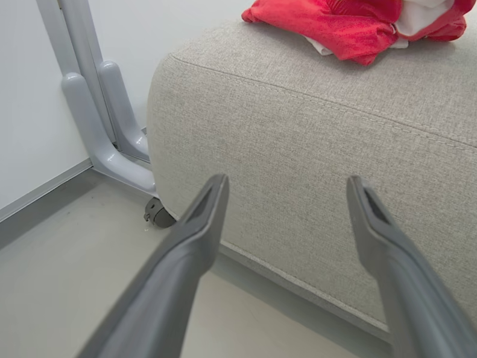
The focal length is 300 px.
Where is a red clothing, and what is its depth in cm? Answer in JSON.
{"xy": [357, 23], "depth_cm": 24.6}
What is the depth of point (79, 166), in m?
0.540
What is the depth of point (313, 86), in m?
0.259
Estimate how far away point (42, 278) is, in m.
0.432
